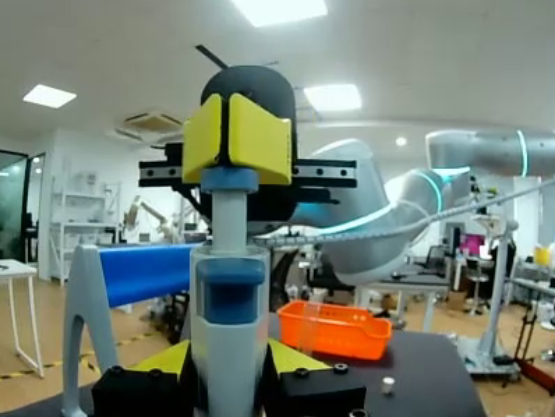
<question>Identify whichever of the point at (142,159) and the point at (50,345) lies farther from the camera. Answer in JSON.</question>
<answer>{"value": "point at (142,159)"}</answer>
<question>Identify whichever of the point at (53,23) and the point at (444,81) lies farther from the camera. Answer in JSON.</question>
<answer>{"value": "point at (444,81)"}</answer>
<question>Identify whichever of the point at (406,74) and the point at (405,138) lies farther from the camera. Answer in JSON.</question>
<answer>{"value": "point at (405,138)"}</answer>
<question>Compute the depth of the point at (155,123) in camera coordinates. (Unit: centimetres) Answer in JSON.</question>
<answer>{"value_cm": 414}</answer>
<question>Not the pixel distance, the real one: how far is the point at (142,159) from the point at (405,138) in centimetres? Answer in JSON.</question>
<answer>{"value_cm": 486}</answer>
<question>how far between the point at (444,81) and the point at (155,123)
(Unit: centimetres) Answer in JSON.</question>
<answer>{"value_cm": 395}</answer>
